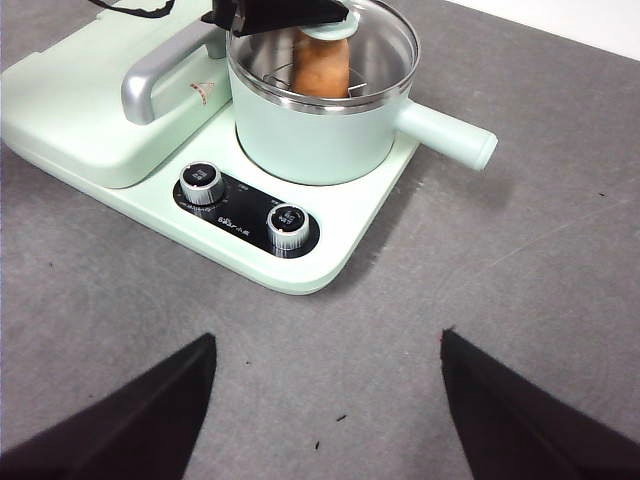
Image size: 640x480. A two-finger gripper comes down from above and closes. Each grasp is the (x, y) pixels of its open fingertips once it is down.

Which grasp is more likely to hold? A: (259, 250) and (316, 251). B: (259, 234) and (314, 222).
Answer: B

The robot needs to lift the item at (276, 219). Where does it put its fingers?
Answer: [[255, 229], [322, 229]]

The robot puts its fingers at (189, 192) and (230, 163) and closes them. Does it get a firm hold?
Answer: No

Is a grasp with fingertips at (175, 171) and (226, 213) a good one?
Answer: Yes

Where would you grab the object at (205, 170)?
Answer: [[175, 169], [233, 211]]

